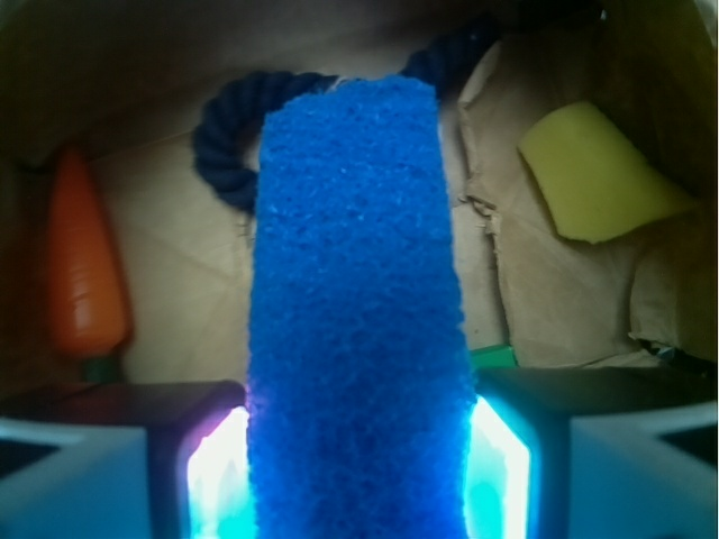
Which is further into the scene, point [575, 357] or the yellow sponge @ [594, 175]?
It would be point [575, 357].
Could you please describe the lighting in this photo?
The scene is dim overall, with bright purple and cyan glows near the bottom.
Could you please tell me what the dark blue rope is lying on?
Brown paper or cardboard
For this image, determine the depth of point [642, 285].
That's 14.7 centimeters.
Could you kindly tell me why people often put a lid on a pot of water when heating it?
A lid keeps heat in, so the water boils faster.
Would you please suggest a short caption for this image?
A robot gripper holding a blue scrubbing pad
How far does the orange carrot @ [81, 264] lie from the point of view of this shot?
Approximately 15.3 centimeters.
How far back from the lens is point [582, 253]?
I'd say 15.9 centimeters.
